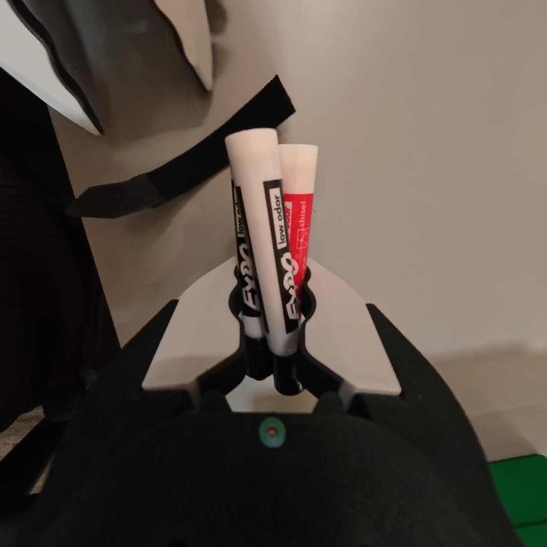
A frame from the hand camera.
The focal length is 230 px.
Kindly provide the distance between the spot at pixel x=44, y=137 and the spot at pixel x=388, y=278. In centimetres, please.
Answer: 29.6
Find the depth of the spot at pixel x=388, y=278. In centimetres, please.
Answer: 18.8
farther from camera: the spot at pixel x=97, y=280 or the spot at pixel x=475, y=223?
Answer: spot at pixel x=97, y=280
How far into the scene is the spot at pixel x=69, y=468, counting from the camera? In centimetres, please.
Answer: 4.8
From the viewpoint of this shot, is the spot at pixel x=44, y=137 under 30 cm away? Reply YES or NO.
Answer: YES
